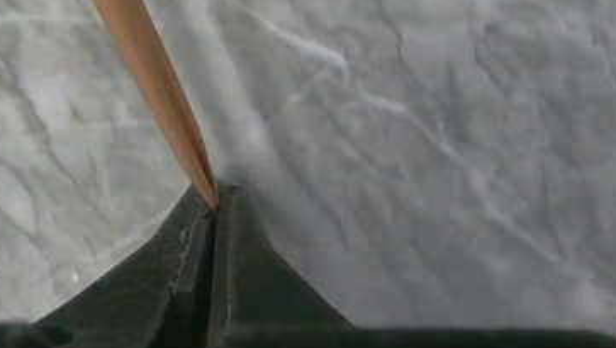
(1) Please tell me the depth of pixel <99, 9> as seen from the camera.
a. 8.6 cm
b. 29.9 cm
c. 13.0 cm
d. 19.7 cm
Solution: c.
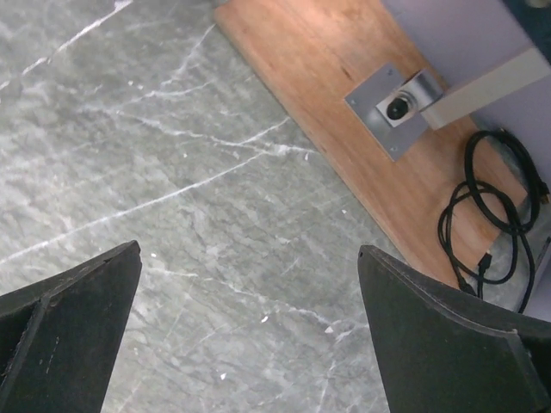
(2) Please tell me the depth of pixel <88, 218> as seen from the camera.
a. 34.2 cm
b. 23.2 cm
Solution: a.
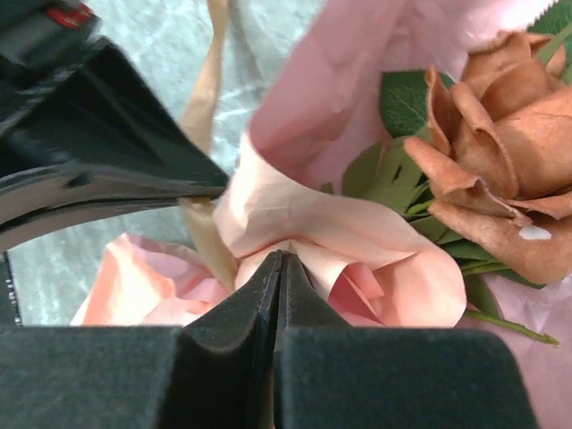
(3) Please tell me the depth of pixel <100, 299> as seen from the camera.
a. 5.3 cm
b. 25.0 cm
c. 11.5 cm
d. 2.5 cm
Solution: b.
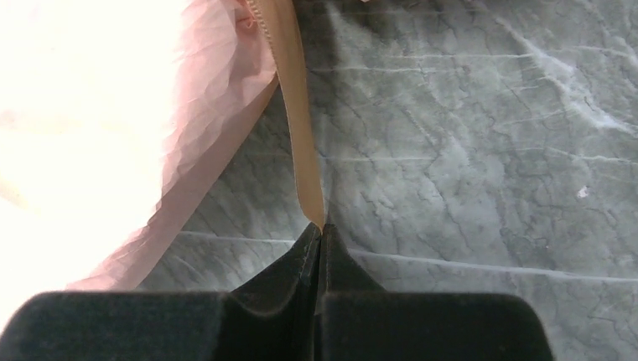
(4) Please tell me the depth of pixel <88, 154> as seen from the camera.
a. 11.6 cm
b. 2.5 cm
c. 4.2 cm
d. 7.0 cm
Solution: a.
